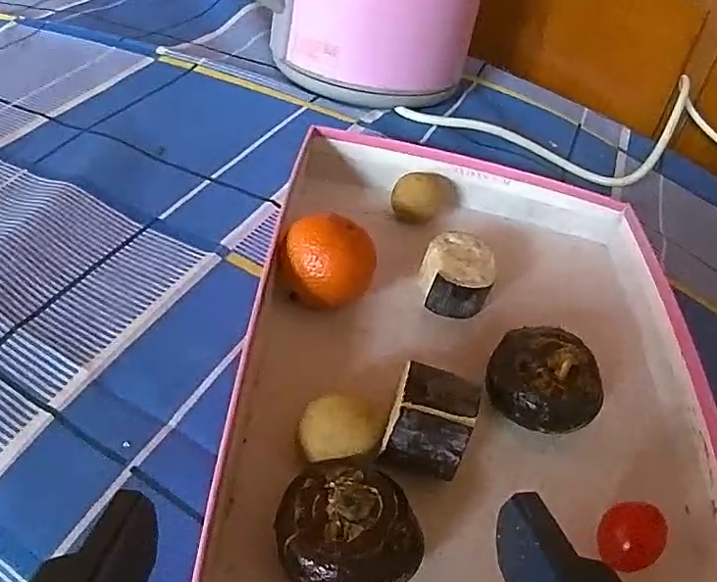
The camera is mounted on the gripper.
Pixel column 193, row 356 is how far from the camera? Answer in a sentence.
Judging by eye, pixel column 193, row 356 is 22.2 centimeters from the camera.

the depth at pixel column 99, row 126? Answer in a sentence.
From the viewpoint of this photo, pixel column 99, row 126 is 33.4 centimeters away.

Which is more close to camera, pixel column 420, row 408 or pixel column 21, row 97? Answer in a sentence.
Measured from the camera, the closer of pixel column 420, row 408 and pixel column 21, row 97 is pixel column 420, row 408.

